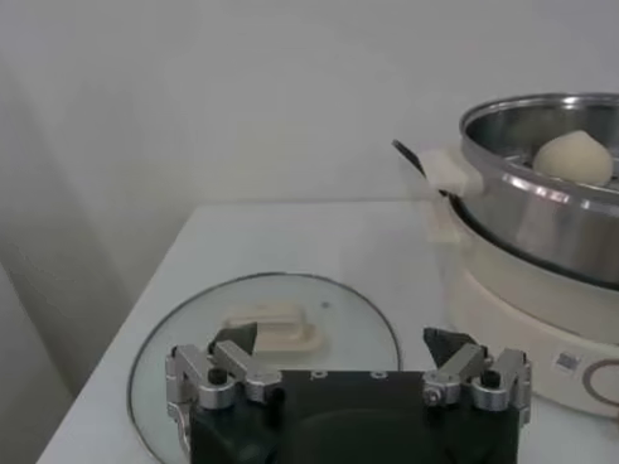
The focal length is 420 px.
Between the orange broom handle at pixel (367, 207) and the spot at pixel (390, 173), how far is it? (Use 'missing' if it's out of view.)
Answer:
missing
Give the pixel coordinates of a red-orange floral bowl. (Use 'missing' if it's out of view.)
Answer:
missing
Which one is more distant from the lens: the spot at pixel (52, 406) or the spot at pixel (614, 207)?
Answer:
Of the pair the spot at pixel (52, 406) and the spot at pixel (614, 207), the one farther out is the spot at pixel (52, 406).
